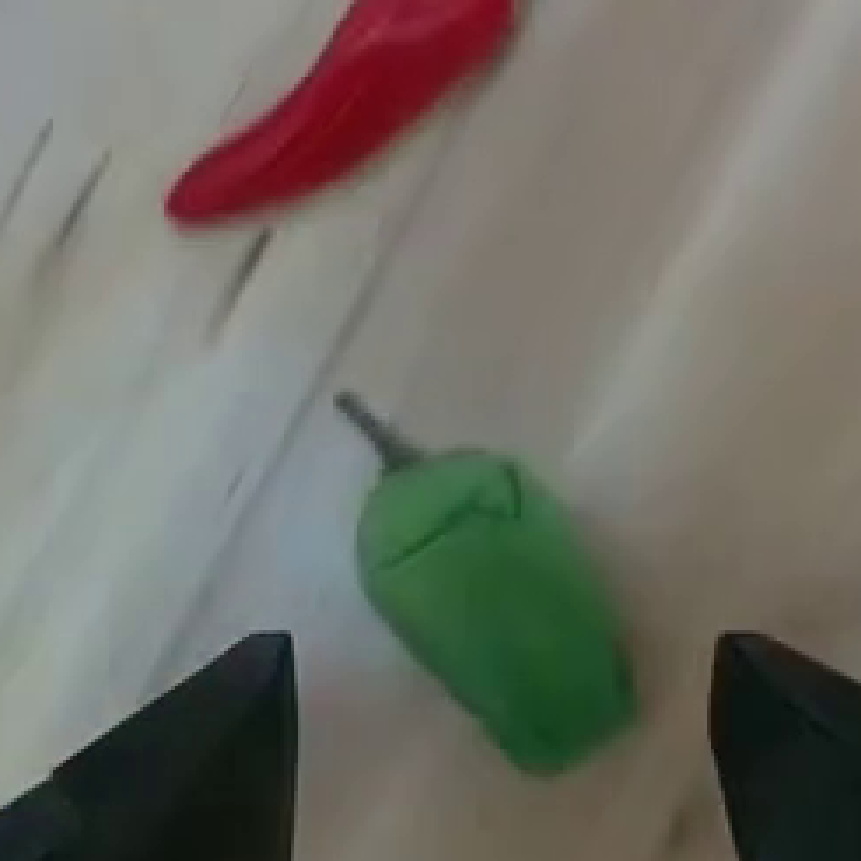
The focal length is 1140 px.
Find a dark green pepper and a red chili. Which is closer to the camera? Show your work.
Dark green pepper: pixel (484, 589), depth ≈ 12.2 cm
Red chili: pixel (425, 29), depth ≈ 14.2 cm
Comparison: 12.2 < 14.2
Answer: dark green pepper
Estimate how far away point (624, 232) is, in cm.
14.4
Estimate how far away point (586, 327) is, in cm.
14.4
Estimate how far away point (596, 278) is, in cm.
14.4
